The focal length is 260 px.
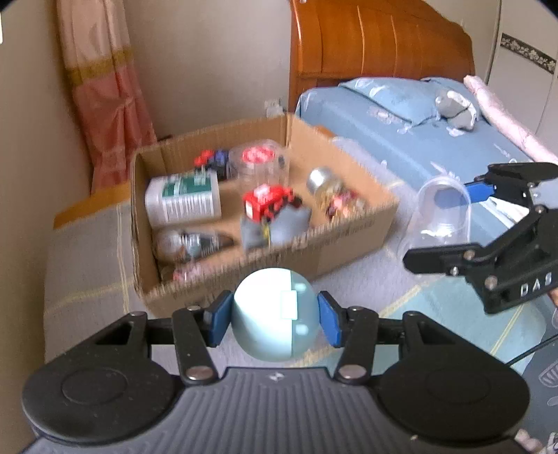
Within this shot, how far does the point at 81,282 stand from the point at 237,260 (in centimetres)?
22.1

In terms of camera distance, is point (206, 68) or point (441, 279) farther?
point (206, 68)

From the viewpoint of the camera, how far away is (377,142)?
0.744m

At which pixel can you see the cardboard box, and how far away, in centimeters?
(349, 238), 23.4 centimeters

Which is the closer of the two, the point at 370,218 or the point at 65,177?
the point at 370,218

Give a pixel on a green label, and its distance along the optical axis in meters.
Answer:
(183, 201), 0.258 meters

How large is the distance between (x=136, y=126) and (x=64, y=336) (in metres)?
0.758

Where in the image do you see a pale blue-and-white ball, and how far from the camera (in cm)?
(274, 314), 12.5 cm

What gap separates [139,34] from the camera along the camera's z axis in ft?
2.288

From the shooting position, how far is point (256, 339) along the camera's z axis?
0.407 ft

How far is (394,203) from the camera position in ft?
0.772

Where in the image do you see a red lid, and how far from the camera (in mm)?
(258, 153), 333 mm

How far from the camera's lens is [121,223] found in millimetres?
315

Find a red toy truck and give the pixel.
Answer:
(270, 206)

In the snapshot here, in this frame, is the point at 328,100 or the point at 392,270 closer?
the point at 392,270

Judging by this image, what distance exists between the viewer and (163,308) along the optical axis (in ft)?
0.591

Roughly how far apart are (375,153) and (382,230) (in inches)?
23.92

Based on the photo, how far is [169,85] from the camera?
3.043 feet

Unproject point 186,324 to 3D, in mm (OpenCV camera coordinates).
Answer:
(-33, 33, 87)

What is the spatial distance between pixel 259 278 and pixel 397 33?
62.14 inches

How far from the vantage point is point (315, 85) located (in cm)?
104.1

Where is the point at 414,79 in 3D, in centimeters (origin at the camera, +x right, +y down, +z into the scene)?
(84.3, -93.8, 120.9)
